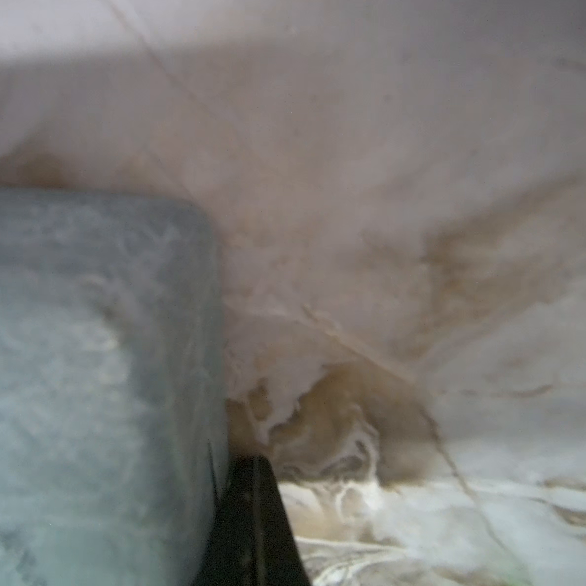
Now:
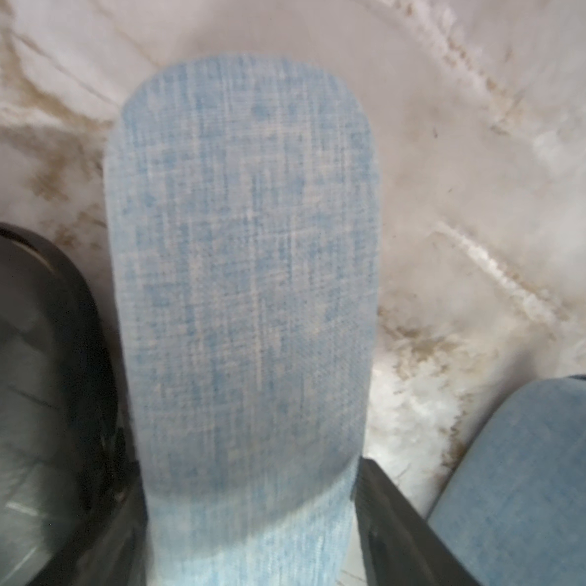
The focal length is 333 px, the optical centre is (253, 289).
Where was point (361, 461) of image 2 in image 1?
moved
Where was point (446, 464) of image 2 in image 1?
out of view
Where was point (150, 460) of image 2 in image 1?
moved
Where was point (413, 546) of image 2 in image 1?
on the gripper
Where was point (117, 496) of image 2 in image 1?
on the gripper
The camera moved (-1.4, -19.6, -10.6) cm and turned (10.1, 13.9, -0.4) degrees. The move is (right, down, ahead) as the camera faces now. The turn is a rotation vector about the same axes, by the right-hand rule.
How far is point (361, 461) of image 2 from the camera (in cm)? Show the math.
In image 1: it moved, so can't triangulate
Depth ≈ 9.3 cm
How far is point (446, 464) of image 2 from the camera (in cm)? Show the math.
In image 1: out of view, so can't triangulate
Depth ≈ 13.6 cm
